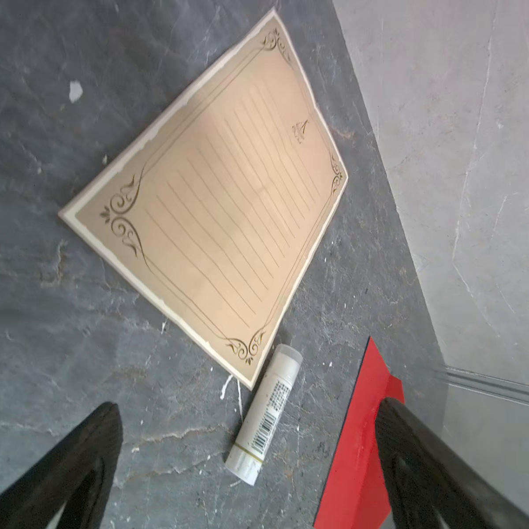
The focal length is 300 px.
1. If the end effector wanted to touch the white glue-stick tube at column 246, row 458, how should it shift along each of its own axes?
0.001 m to the left, 0.137 m down, 0.069 m forward.
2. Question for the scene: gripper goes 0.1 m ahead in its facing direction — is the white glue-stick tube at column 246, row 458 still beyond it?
No.
